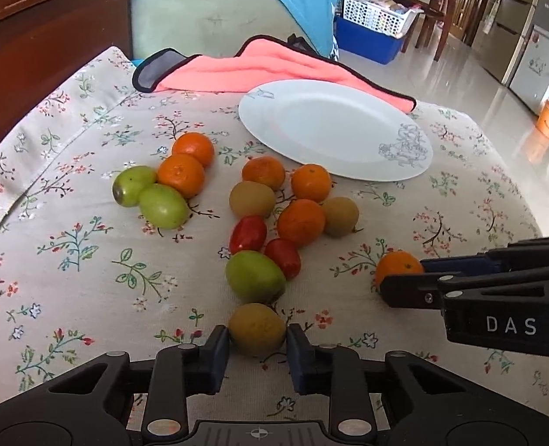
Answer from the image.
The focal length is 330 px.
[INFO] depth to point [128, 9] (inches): 15.7
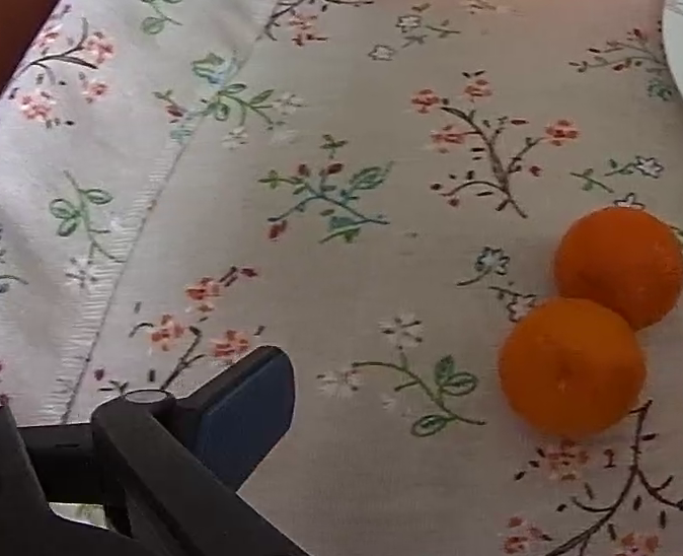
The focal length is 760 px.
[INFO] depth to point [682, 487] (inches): 6.6
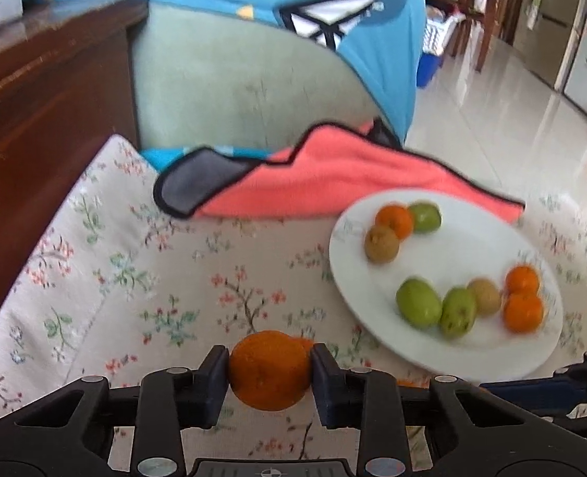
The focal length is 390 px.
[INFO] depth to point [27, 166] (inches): 8.8
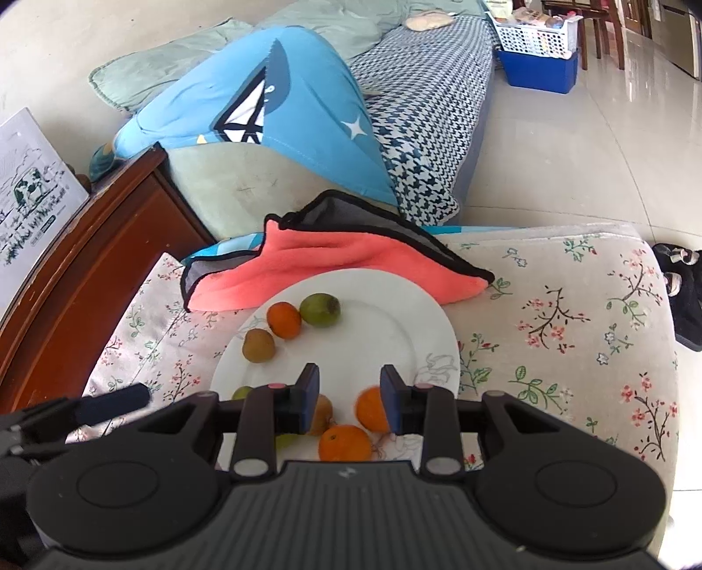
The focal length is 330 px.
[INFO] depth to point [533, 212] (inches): 28.2
